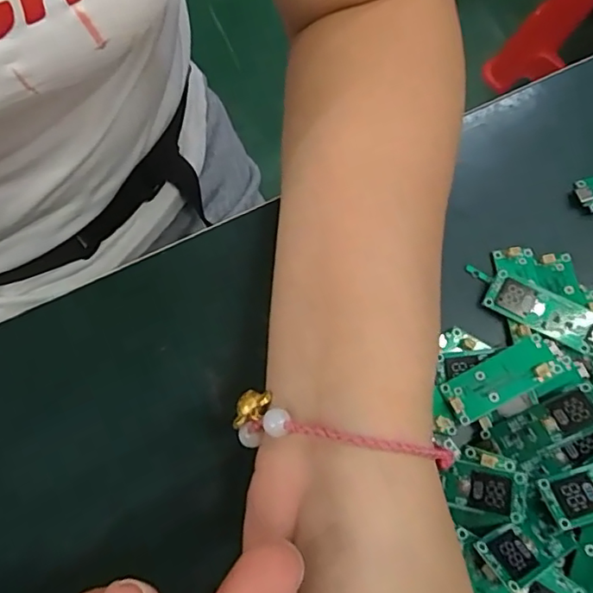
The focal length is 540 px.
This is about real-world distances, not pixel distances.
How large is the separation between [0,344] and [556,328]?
0.24 metres

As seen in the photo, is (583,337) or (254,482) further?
(583,337)

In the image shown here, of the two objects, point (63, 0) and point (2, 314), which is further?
point (2, 314)

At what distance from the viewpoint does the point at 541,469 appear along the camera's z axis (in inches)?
8.62

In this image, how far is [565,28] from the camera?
3.121 feet

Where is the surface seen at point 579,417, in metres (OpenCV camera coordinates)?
(0.109, 0.046, 0.214)

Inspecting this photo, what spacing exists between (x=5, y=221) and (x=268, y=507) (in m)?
0.20

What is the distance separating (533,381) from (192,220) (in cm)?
25.2

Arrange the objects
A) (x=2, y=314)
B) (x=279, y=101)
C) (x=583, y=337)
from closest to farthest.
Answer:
(x=583, y=337), (x=2, y=314), (x=279, y=101)

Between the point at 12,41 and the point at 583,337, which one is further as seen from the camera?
the point at 583,337

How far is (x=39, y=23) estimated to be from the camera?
140mm

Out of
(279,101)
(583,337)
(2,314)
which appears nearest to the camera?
(583,337)

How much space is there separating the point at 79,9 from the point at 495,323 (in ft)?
0.68

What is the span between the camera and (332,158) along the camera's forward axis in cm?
19.0

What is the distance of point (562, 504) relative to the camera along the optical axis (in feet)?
0.70

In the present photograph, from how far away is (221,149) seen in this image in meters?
0.41

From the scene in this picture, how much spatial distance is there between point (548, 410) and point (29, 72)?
223mm

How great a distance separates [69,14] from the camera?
0.14m

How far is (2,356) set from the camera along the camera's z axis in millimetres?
231

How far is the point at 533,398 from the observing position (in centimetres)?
22.9

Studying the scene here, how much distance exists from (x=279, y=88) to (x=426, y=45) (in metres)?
0.28

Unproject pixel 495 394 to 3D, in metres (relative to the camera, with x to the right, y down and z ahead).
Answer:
(0.082, 0.040, 0.228)

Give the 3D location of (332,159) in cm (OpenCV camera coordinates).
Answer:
(1.3, -4.9, 18.9)
